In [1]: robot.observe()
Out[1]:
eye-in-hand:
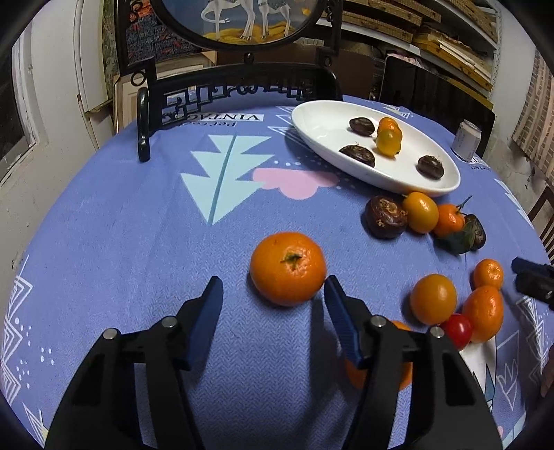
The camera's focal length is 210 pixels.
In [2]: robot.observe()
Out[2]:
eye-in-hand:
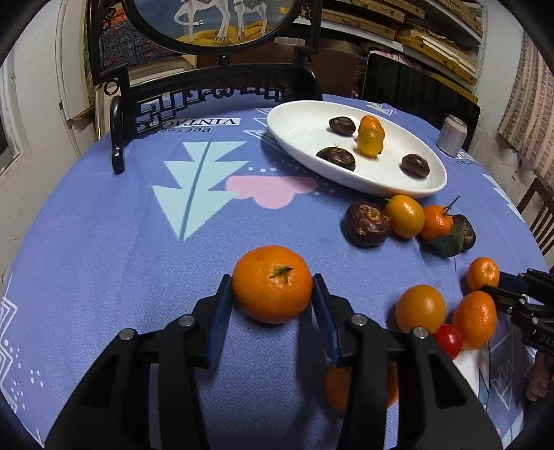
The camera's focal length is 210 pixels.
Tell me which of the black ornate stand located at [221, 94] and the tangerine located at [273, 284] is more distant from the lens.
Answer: the black ornate stand
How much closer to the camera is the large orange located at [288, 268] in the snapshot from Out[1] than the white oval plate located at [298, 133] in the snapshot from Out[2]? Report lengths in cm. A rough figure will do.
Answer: 17 cm
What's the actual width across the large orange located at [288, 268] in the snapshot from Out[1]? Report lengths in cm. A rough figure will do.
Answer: 4 cm
